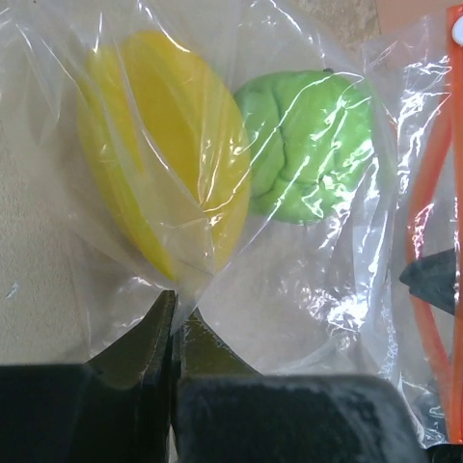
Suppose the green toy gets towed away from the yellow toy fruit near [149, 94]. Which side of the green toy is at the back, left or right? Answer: left
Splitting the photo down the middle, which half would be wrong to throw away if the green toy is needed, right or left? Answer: right
